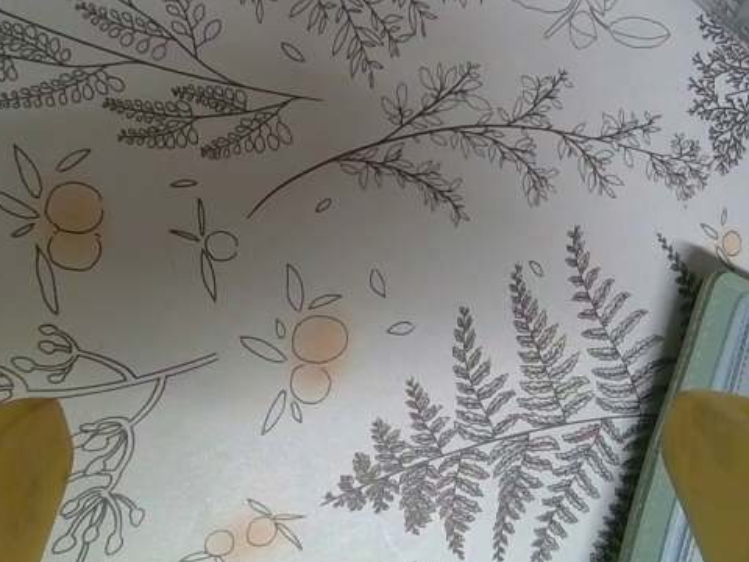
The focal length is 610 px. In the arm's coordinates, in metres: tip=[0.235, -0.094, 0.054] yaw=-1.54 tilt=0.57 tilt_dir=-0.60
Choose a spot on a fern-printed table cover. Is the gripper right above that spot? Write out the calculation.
Fern-printed table cover: at (301, 150)
Spot straight below the gripper: (298, 356)
Gap right in the picture ≈ 0.001 m
Gap up in the picture ≈ 0.046 m
Picture right, in the arm's axes = (cos(yaw), sin(yaw)) = (cos(-1.54), sin(-1.54)) = (0.031, -1.000)
Picture up, in the arm's axes = (-sin(yaw), cos(yaw)) = (1.000, 0.031)
Move = gap right · picture right + gap up · picture up = 0.001 · (0.031, -1.000) + 0.046 · (1.000, 0.031) = (0.046, 0.000) m
New position = tip + move = (0.235, -0.094) + (0.046, 0.000) = (0.281, -0.094) m
Length of the move = √(0.046² + 0.000²) = 0.046 m
Lined up (within 0.02 m)? 0.046 ≥ 0.02, so no
